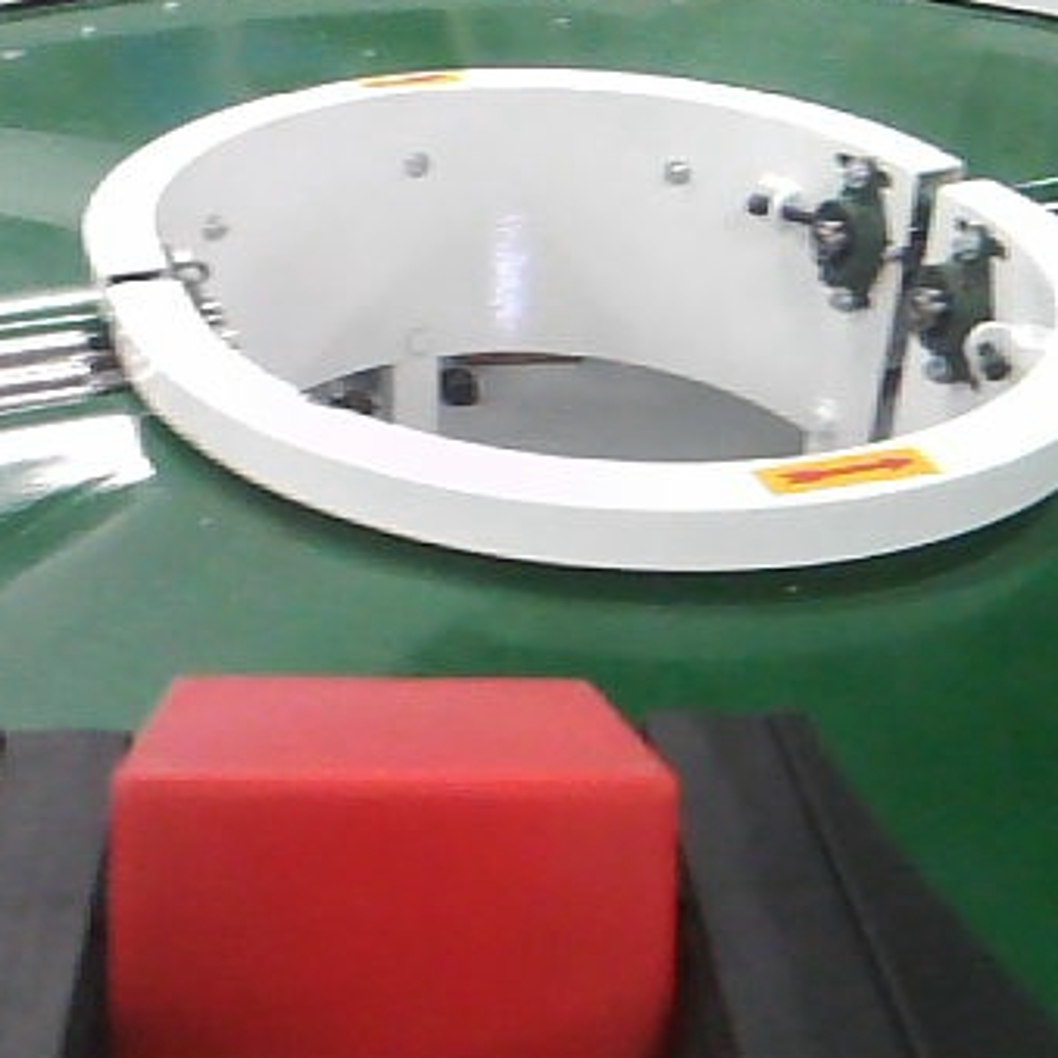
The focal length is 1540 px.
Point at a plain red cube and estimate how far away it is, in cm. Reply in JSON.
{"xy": [401, 912], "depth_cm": 9.5}
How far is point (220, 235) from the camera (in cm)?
109.3
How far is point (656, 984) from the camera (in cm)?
9.7
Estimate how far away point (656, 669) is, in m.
0.626
